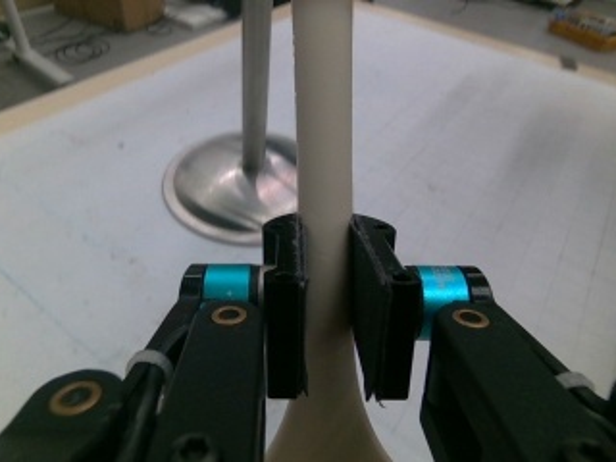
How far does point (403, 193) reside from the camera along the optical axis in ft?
1.204

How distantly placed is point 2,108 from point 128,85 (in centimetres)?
145.0

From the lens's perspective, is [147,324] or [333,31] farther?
[147,324]

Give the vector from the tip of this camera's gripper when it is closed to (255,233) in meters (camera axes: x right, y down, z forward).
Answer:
(-0.043, -0.005, 0.196)

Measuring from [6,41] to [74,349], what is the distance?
2.205 meters

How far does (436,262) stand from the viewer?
0.314 meters

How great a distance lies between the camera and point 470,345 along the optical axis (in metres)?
0.064

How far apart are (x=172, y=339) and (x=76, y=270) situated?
243 mm

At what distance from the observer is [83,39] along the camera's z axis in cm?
197.8

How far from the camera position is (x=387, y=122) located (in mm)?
450

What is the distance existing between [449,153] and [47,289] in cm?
36.5

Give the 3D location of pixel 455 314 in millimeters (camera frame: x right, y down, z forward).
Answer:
(24, 14, 71)

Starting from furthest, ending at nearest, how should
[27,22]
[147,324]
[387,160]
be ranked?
[27,22], [387,160], [147,324]

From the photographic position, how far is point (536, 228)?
0.354m

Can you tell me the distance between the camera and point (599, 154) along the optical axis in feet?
1.488

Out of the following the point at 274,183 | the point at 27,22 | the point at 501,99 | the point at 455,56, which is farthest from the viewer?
the point at 27,22

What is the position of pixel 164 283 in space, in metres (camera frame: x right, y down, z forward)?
(-0.095, 0.035, 0.272)

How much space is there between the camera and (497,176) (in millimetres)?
401

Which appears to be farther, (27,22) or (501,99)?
(27,22)

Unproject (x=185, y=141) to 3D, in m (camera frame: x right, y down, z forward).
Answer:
(-0.116, -0.085, 0.389)

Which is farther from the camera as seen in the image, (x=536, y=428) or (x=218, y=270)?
(x=218, y=270)

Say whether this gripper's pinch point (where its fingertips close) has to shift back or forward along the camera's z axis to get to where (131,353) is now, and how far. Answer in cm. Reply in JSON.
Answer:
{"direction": "forward", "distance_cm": 12.2}

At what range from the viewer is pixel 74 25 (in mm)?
2085

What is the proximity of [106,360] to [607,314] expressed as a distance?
329 millimetres

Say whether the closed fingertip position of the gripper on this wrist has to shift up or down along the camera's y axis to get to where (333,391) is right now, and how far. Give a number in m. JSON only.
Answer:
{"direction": "down", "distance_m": 0.031}

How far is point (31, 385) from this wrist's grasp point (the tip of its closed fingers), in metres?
0.199

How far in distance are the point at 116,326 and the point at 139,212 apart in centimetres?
10.1
